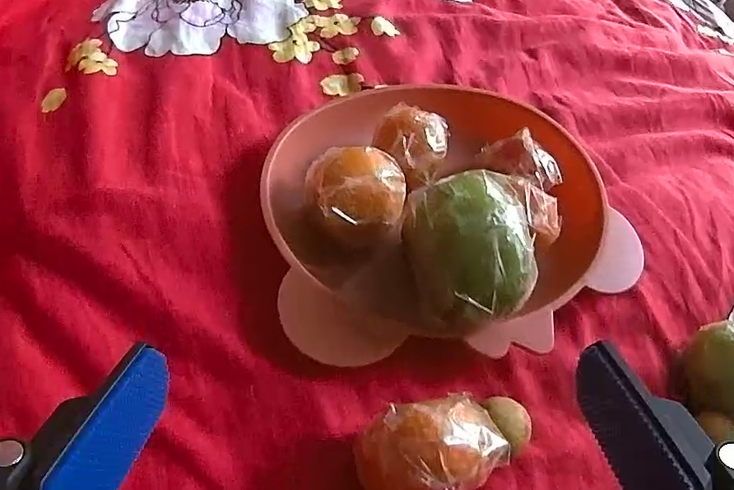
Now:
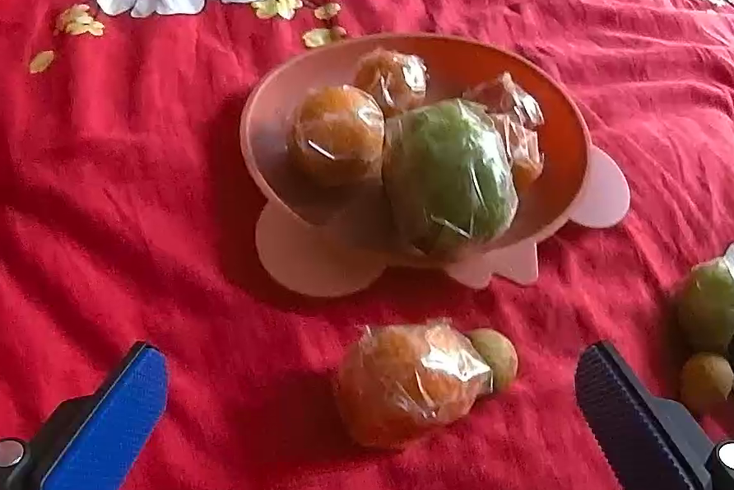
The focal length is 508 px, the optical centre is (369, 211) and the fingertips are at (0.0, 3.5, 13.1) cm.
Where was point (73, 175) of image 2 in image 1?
[89, 228]
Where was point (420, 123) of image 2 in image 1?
[446, 197]
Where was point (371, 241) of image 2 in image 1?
[393, 310]
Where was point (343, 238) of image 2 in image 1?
[364, 305]
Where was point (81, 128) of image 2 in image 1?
[96, 178]
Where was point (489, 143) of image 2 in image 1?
[512, 218]
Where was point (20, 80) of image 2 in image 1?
[32, 120]
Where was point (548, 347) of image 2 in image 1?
[560, 411]
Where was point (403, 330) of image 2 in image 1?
[426, 408]
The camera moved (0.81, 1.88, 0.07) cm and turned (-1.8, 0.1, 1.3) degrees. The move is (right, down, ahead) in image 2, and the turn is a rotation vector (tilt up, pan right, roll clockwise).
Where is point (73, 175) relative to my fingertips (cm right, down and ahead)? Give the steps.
Same point in image 1: (89, 228)
Lens distortion: too large to triangulate
Depth ≈ 18.3 cm
Right of the camera ≈ -12.2 cm
Down from the camera ≈ -1.5 cm
Offset = (right, down, depth) - fingertips = (-12.2, -1.5, 18.3) - (0.0, 3.5, 13.1) = (-12.2, -5.0, 5.2) cm
Between the fingers? no
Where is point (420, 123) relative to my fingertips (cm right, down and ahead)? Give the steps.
Same point in image 1: (446, 197)
Lens distortion: small
With the camera's turn undone = (446, 197) rotated by (1.8, -0.1, -1.3) degrees = (445, 179)
Shift in y = 179 - 123 = 56 px
Pixels from centre = 179 - 211 = -32 px
Depth = (focal length * move down - pixels from centre * move ahead) / shift = (508 * 1.88 - (-32) * 0.07) / 56 = (955.04 - (-2.24)) / 56 = 957.28 / 56 = 17.1 cm
Right of the camera = (x - centre x) * depth / focal length = (420 - 369) * 17.1 / 508 = 1.7 cm
Down from the camera = (y - centre y) * depth / focal length = (123 - 211) * 17.1 / 508 = -3.0 cm
Offset = (right, down, depth) - fingertips = (1.7, -3.0, 17.1) - (0.0, 3.5, 13.1) = (1.7, -6.5, 4.0) cm
Between the fingers? no
